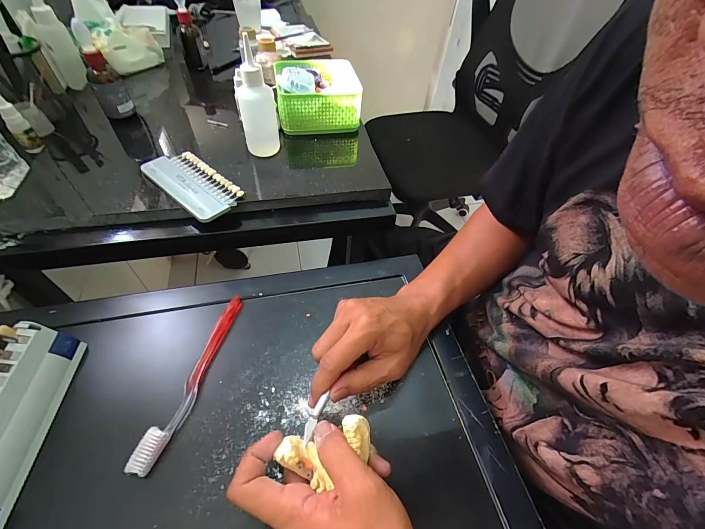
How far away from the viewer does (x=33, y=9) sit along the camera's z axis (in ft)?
1.79

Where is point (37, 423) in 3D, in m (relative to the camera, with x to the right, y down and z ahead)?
(-0.291, 0.147, 0.299)

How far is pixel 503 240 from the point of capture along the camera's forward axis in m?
0.43

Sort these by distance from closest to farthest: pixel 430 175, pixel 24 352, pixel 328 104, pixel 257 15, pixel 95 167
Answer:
1. pixel 24 352
2. pixel 328 104
3. pixel 95 167
4. pixel 257 15
5. pixel 430 175

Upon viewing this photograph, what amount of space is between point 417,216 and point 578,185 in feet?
3.96

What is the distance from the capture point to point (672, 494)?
204 mm

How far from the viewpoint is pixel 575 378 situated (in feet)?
0.83

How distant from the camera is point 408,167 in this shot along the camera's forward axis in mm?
1257

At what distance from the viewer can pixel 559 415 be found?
300mm

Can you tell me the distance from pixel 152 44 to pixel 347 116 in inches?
19.16

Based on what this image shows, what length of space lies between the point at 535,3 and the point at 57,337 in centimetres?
172.9

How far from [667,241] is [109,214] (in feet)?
1.61

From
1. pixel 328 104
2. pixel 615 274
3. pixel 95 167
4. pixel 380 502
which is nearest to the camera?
pixel 380 502

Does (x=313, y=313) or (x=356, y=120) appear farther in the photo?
(x=356, y=120)

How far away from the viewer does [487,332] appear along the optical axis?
398 millimetres

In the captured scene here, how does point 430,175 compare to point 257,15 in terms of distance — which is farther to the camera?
point 430,175

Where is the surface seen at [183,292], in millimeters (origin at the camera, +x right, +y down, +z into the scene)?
(-213, 35, 408)

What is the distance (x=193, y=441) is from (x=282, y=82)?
49.4cm

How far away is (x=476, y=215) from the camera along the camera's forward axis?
47.0 cm

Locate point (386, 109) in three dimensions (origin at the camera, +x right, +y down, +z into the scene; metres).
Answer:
(0.216, -0.981, 2.045)

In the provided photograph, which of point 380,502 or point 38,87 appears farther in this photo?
point 38,87

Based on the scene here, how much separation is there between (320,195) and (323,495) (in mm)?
335

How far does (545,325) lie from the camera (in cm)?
31.6
